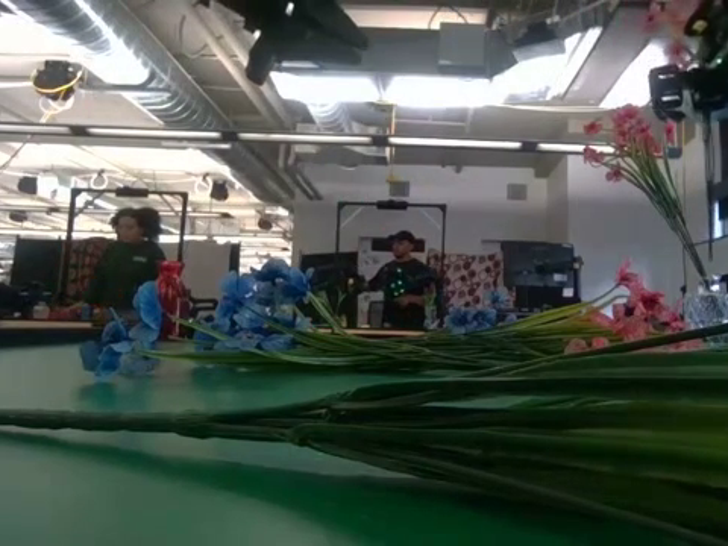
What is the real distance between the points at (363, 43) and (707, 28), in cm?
42.4
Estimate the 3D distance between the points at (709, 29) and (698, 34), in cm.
1.3
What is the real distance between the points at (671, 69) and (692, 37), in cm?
4.2
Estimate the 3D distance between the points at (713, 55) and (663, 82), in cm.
6.3
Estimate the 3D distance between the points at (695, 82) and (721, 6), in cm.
9.2
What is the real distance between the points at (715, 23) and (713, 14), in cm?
1.6
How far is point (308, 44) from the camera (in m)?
0.471
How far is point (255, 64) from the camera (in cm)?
48.9
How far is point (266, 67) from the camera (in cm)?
49.2
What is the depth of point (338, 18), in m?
0.450
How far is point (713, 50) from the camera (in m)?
0.593
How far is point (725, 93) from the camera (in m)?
0.600
